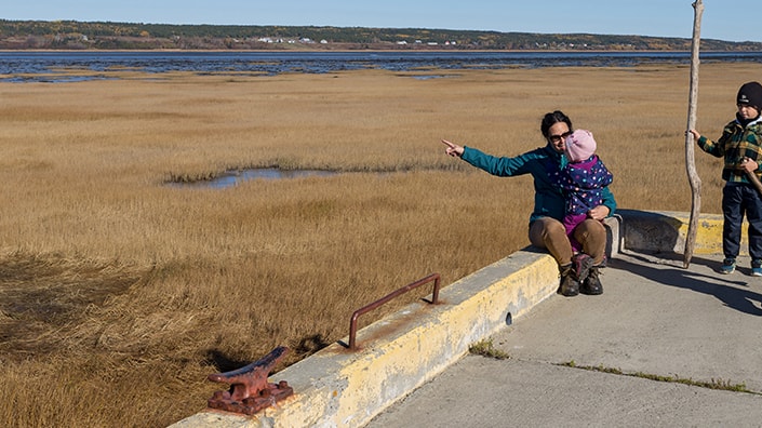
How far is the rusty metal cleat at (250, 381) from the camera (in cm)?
373.2
